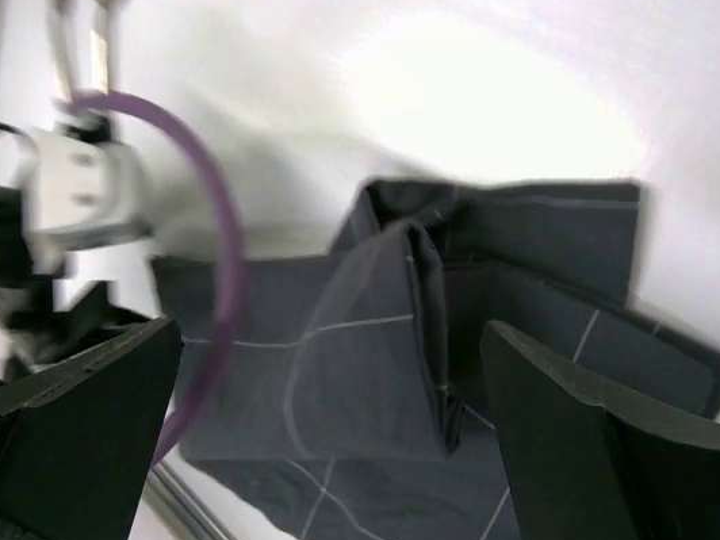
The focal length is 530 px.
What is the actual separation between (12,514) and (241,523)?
35.6 centimetres

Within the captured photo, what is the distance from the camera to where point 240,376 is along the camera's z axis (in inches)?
12.11

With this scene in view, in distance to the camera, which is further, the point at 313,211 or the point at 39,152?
the point at 313,211

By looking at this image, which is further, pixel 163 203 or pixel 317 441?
pixel 163 203

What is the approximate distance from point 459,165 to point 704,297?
0.399ft

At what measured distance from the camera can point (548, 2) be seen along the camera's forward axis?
0.23 meters

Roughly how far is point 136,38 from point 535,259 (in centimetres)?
32.7

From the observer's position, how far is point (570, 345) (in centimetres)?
24.3

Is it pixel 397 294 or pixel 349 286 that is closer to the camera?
pixel 397 294

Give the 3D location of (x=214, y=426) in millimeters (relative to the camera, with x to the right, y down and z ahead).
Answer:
(-83, 90, 303)

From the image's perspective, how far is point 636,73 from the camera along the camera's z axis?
8.71 inches

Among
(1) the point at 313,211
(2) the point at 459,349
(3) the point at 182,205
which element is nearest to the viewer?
(2) the point at 459,349

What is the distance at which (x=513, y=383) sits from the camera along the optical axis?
12.3cm

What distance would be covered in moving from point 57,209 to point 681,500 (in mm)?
248

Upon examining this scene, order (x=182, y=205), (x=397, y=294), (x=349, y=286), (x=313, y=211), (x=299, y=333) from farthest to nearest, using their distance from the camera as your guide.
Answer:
(x=182, y=205), (x=313, y=211), (x=299, y=333), (x=349, y=286), (x=397, y=294)

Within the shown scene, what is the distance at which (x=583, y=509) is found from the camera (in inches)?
3.41

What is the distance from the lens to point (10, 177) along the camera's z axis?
507mm

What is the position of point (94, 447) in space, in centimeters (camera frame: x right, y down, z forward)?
(-5.1, 3.4, 10.1)

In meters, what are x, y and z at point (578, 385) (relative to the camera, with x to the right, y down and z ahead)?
(0.039, 0.021, 0.097)

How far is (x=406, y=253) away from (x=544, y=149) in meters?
0.09

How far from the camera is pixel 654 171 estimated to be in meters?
0.22

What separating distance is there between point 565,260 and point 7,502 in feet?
0.74

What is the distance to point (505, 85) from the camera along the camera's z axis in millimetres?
250
